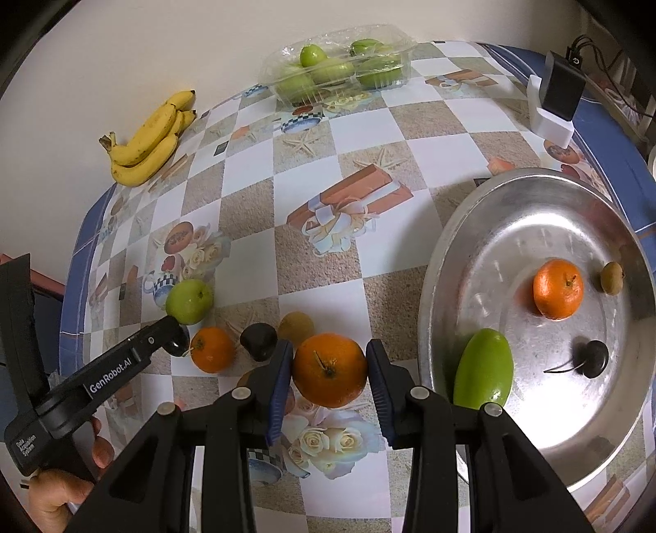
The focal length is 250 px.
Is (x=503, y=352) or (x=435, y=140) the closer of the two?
(x=503, y=352)

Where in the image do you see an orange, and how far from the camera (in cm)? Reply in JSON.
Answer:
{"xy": [330, 371], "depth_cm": 10.1}

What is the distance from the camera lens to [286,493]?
14.2 cm

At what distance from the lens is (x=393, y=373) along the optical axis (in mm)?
89

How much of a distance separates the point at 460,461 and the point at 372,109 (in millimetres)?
310

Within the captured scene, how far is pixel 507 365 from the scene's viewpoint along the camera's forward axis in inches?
4.19

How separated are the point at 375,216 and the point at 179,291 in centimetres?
16.9

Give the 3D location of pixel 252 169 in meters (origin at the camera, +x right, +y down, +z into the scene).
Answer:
(-0.079, -0.120, 0.241)

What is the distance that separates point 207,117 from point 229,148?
15.8 centimetres

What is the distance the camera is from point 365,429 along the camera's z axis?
14.4 centimetres

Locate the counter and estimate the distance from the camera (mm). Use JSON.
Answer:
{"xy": [369, 295], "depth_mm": 169}

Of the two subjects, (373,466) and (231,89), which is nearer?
(373,466)

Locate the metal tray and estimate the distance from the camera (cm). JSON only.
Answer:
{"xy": [443, 287], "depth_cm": 13.2}

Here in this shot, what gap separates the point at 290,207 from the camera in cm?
21.0

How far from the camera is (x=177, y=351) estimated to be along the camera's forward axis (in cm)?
19.1

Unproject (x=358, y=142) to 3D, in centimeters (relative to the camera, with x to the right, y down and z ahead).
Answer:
(3.0, -13.1, 20.9)

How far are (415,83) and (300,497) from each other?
0.429 meters

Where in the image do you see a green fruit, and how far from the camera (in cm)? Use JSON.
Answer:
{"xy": [484, 369], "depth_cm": 10.9}

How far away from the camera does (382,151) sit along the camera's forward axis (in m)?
0.199

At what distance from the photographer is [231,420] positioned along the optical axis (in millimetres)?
62
